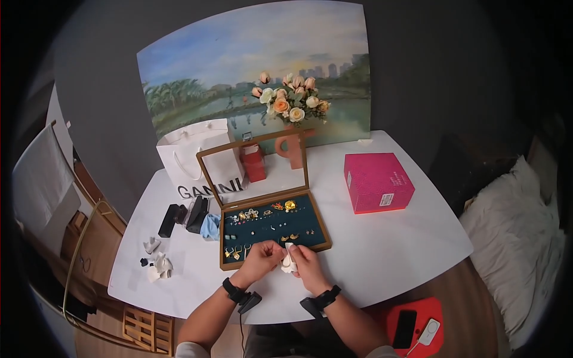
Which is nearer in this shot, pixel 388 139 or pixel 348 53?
pixel 348 53

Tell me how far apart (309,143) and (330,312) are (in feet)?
2.705

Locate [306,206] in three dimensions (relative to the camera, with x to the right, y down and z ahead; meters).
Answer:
(0.049, 0.069, 0.665)

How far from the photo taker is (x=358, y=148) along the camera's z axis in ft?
2.995

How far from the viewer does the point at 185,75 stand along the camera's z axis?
2.148 ft

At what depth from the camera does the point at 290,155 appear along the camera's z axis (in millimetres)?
828

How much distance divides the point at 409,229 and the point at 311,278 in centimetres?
41.3

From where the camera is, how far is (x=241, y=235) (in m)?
0.593

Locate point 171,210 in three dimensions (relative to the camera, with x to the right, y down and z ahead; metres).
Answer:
(-0.562, 0.103, 0.706)

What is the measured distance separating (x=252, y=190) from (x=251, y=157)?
146mm

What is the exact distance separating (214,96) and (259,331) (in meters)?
1.052

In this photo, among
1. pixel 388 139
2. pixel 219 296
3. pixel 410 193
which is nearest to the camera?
pixel 219 296

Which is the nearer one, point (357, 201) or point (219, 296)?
point (219, 296)

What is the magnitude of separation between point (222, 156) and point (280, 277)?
46.4 centimetres

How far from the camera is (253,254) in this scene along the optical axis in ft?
1.381

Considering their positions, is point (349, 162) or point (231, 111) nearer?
point (349, 162)

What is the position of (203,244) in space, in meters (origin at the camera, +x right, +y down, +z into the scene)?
(-0.323, 0.204, 0.580)

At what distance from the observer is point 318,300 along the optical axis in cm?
38.5

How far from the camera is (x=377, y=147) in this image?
34.76 inches

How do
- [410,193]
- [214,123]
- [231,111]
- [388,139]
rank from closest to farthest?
[410,193] < [214,123] < [231,111] < [388,139]

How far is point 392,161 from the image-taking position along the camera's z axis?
65.1 centimetres

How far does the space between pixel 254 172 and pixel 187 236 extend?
0.408m

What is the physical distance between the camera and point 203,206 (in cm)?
70.2
